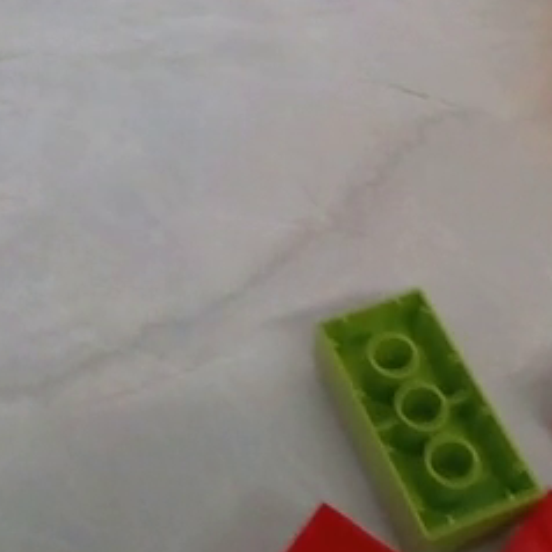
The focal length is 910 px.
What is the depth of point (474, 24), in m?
0.351
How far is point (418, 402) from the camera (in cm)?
23.7
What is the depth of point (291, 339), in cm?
26.9
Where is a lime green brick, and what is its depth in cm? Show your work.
Pixel: (451, 474)
Endpoints: (369, 308), (482, 534)
Size in pixels = sqrt((482 - 369)^2 + (534 - 308)^2) = 253 px
Actual size: about 6.4 cm
Depth = focal length * actual size / size in pixels = 910 * 6.4 / 253 = 23.0 cm
